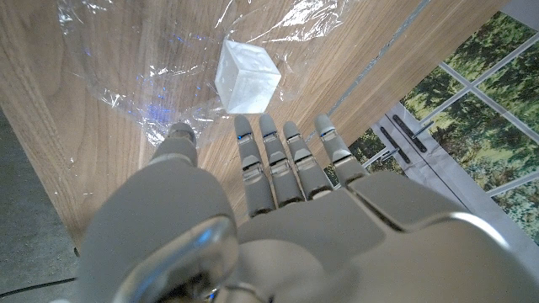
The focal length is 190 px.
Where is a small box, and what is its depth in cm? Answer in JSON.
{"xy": [248, 76], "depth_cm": 19.5}
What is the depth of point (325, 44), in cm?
27.1
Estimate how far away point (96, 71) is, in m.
0.179
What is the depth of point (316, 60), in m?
0.287
